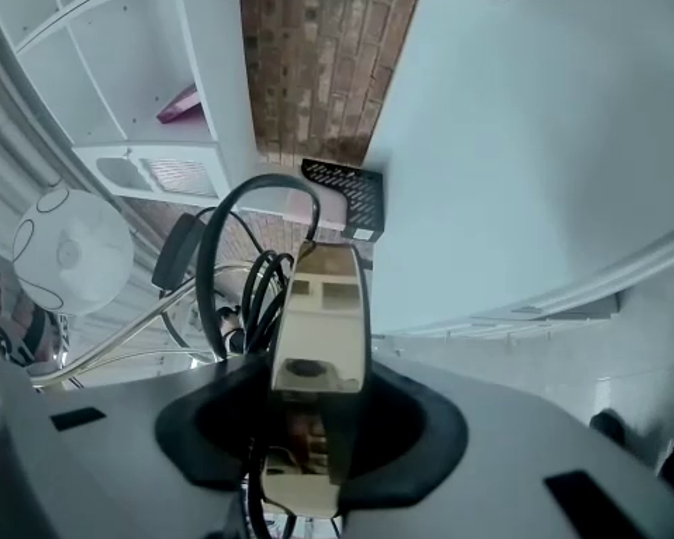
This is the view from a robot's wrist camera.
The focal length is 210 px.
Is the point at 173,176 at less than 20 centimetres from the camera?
No.
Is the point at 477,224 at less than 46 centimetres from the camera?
Yes.
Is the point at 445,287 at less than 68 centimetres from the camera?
Yes.
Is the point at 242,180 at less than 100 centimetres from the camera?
Yes.
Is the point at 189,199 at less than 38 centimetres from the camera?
No.
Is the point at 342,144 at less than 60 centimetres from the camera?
No.
